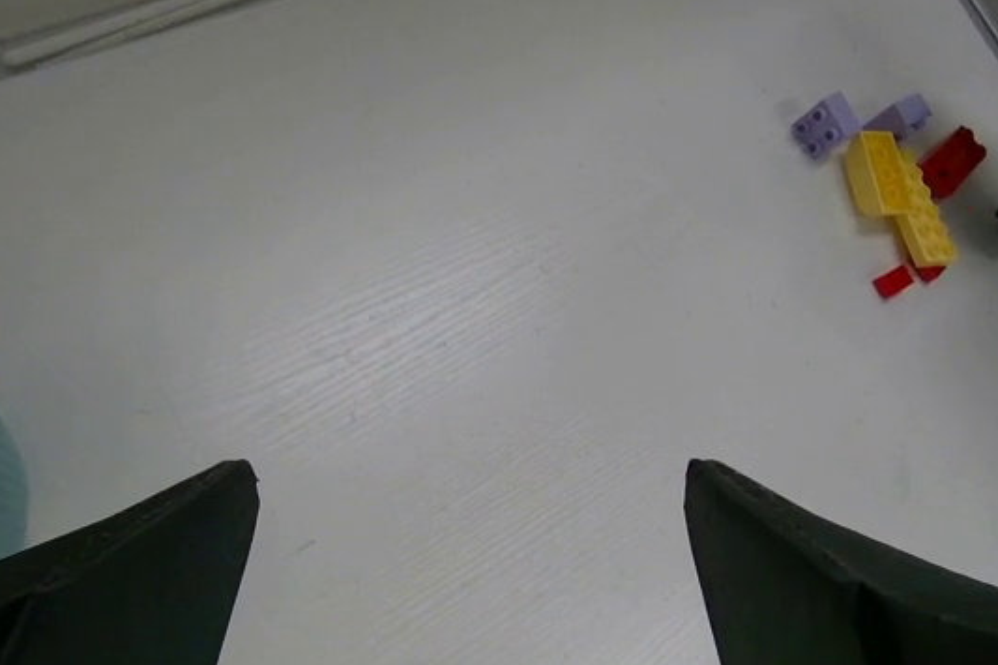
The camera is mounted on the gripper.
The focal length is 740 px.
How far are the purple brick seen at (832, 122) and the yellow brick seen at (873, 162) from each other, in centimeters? My estimate is 4.4 cm.
